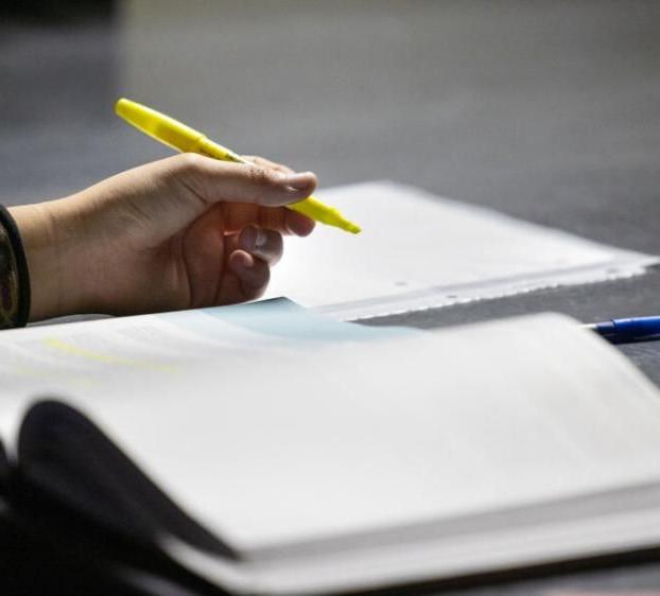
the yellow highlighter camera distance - 1.120 m
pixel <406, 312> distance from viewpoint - 1.094 m
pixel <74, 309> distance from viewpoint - 1.093 m
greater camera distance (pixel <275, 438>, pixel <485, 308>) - pixel <485, 308>
